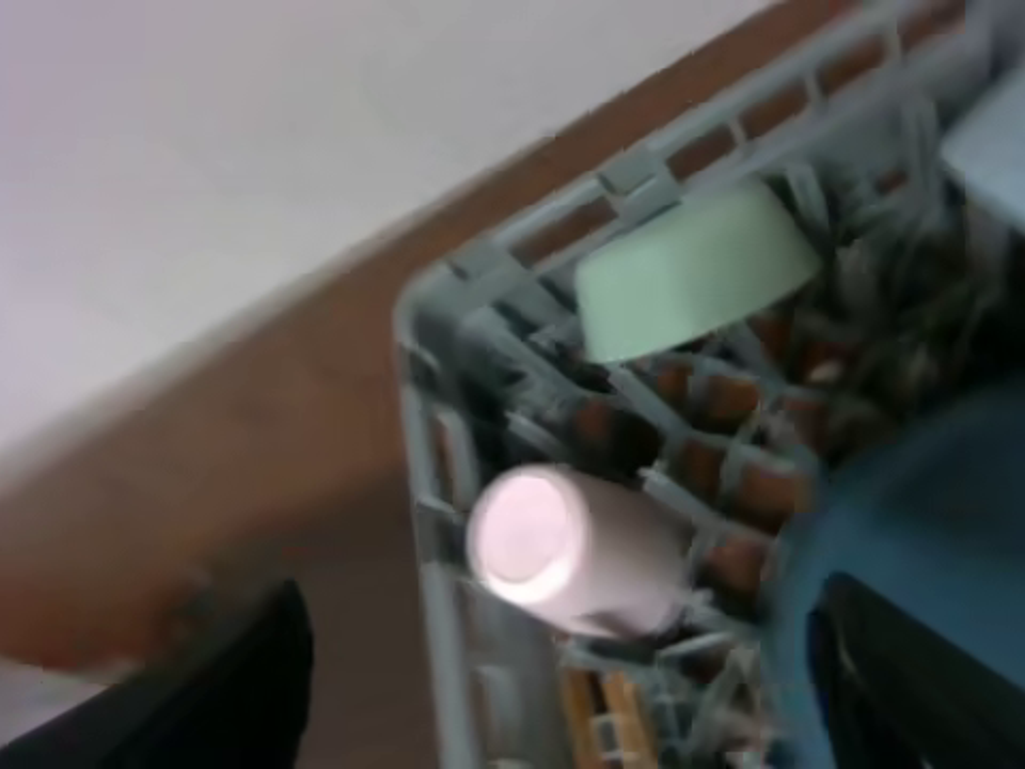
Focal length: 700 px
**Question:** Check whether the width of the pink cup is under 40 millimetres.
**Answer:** No.

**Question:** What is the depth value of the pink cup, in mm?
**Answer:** 269 millimetres.

